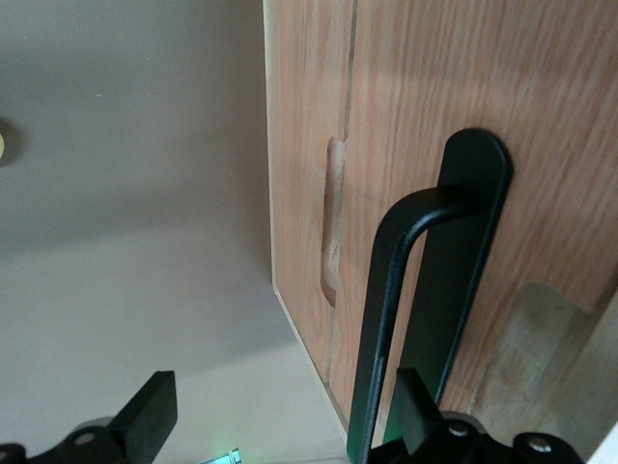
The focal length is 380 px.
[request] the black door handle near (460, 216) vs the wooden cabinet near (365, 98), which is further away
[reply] wooden cabinet
